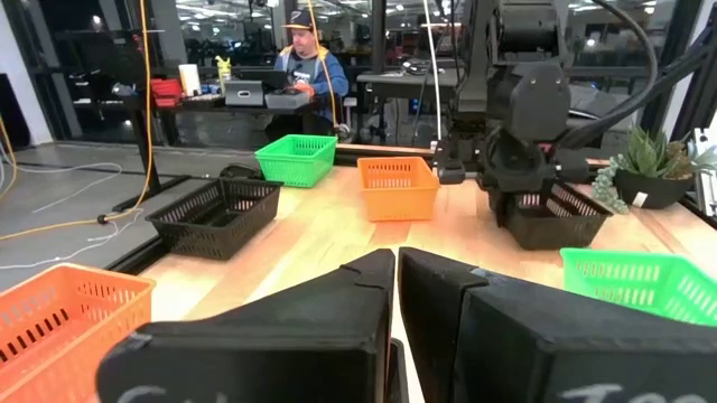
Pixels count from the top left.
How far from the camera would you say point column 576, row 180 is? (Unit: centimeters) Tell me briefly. 46.1 centimetres from the camera.
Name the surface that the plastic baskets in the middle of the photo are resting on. A light wooden tabletop.
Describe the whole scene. Several plastic baskets in orange, green and black sit on and around a light wooden table, with black gripper fingers in the foreground and a black robot arm on the right. A potted plant stands near the right edge. In the background, a person wearing a cap sits at a desk in front of large dark windows.
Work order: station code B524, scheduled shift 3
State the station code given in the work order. The station code is B524.
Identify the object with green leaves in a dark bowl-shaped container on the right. It is a potted plant that looks like an arrangement of succulents.
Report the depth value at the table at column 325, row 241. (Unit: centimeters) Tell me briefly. Roughly 48.2 centimetres.
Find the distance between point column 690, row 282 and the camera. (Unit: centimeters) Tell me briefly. 32.2 centimetres or so.
